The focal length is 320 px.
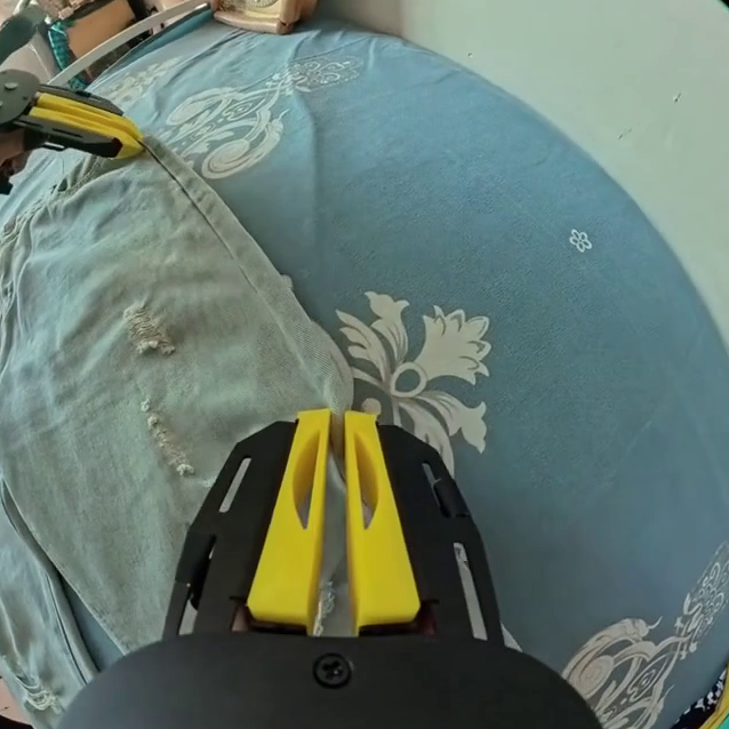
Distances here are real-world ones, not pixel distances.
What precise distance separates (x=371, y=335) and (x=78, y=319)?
0.270 metres

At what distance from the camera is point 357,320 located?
0.766 ft

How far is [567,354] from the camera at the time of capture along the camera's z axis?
223 millimetres

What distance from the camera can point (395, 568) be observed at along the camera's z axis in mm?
62

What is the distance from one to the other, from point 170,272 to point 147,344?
0.214 ft

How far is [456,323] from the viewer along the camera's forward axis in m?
0.231

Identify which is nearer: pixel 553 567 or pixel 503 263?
pixel 553 567

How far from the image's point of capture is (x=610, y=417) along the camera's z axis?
20.9cm

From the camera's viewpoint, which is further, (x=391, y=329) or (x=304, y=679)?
(x=391, y=329)

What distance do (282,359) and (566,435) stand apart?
0.212m

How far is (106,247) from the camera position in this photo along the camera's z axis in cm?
25.0

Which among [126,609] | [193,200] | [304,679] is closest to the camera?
[304,679]

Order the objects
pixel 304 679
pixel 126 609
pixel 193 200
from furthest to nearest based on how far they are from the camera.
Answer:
pixel 193 200, pixel 126 609, pixel 304 679

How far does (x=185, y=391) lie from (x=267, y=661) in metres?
0.212

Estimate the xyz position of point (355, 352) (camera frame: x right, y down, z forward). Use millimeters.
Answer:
(-6, -9, 226)

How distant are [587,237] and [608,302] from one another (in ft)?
0.221

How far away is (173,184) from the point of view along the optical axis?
10.74 inches

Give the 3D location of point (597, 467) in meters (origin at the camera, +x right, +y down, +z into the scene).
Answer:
(0.178, 0.068, 0.199)

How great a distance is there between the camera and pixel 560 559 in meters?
0.181

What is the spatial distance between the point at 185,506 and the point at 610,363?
0.345 m

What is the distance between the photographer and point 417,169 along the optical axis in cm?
27.6

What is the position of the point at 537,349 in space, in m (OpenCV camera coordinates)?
(0.130, -0.015, 0.225)
